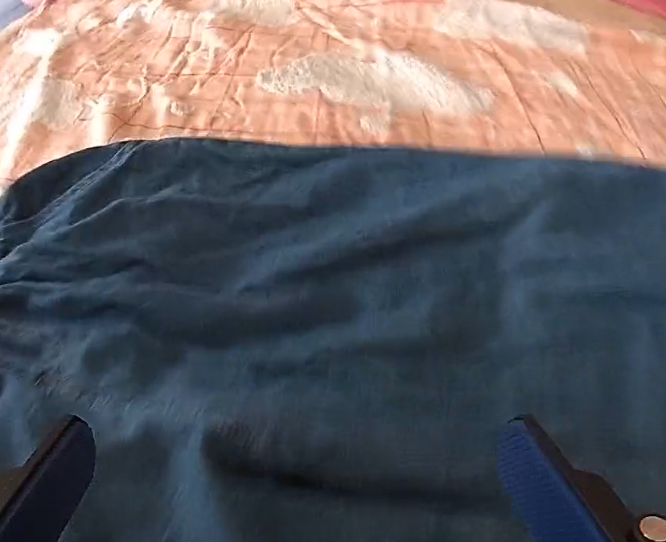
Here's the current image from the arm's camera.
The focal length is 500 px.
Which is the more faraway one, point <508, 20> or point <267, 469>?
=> Point <508, 20>.
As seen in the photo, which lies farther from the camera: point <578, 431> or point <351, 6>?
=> Point <351, 6>.
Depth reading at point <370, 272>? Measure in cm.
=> 23.2 cm.
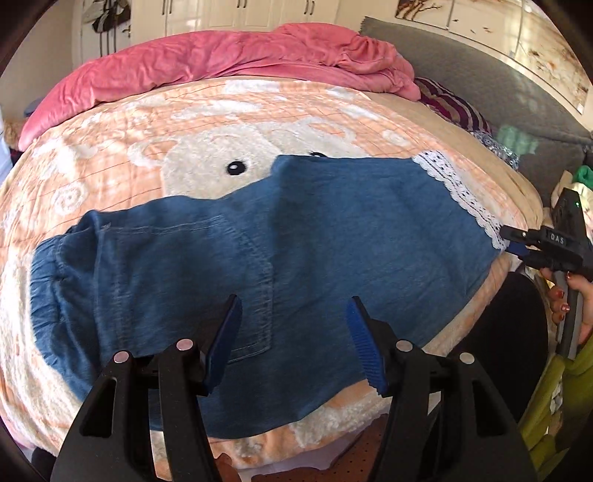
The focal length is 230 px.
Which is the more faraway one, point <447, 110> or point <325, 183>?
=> Point <447, 110>.
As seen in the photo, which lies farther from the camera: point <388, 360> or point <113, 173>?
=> Point <113, 173>.
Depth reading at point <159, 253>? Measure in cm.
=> 12.9 cm.
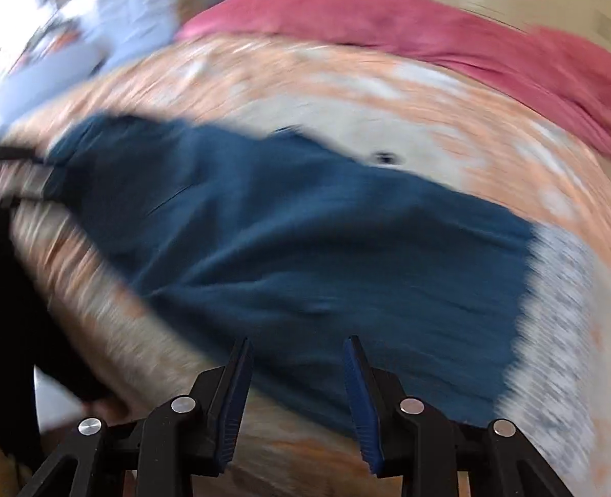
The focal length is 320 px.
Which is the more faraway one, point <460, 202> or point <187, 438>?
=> Point <460, 202>.
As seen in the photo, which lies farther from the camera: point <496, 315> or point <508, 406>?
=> Point <496, 315>.
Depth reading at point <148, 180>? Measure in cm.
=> 24.4 cm.
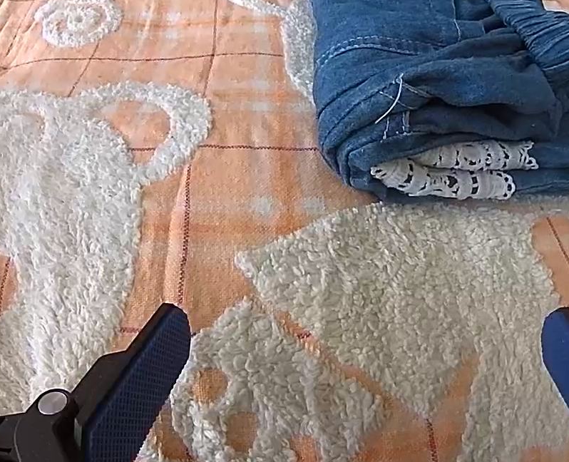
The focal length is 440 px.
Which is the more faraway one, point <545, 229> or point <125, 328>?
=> Point <545, 229>.
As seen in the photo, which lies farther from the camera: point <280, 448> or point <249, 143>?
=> Point <249, 143>.
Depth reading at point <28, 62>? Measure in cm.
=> 22.6 cm.
